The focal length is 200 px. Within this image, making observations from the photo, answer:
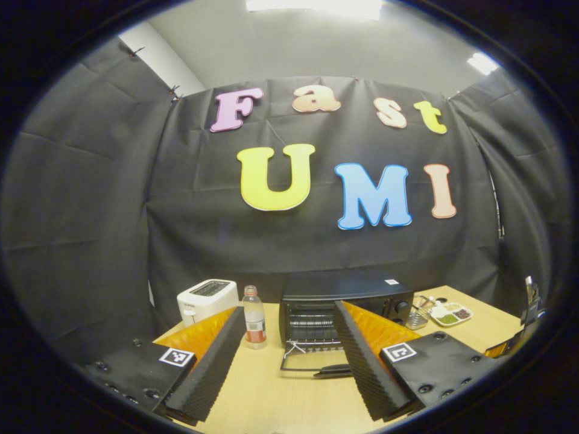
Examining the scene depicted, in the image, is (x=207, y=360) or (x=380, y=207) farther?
(x=380, y=207)

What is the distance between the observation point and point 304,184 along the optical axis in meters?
0.822

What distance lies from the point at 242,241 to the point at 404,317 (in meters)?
0.706

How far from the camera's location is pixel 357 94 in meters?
0.889

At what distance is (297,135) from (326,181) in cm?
30.4

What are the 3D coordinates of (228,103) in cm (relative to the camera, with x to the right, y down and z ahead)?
(-34.7, -75.6, 90.1)

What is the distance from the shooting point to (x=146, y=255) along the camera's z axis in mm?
745

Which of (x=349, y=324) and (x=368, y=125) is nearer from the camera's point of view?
(x=349, y=324)

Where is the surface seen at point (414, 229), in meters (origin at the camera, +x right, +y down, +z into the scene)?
(0.600, 0.066, 0.783)

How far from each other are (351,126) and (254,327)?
105.3cm

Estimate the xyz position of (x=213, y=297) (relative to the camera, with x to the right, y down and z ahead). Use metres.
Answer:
(-0.221, 0.267, 0.486)

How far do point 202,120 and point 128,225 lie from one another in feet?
2.463

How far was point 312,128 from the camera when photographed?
2.858ft

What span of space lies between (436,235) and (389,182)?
400 millimetres

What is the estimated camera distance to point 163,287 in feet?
2.623

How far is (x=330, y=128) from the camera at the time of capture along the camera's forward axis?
86.9cm

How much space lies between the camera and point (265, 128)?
0.875 metres

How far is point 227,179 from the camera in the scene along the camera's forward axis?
0.848 meters

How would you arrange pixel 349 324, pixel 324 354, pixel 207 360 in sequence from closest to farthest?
pixel 207 360 < pixel 349 324 < pixel 324 354

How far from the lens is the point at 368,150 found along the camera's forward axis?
33.27 inches

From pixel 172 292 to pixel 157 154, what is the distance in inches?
34.64

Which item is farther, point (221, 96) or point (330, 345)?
point (221, 96)

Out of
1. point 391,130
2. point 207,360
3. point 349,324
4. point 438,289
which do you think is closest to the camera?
point 207,360
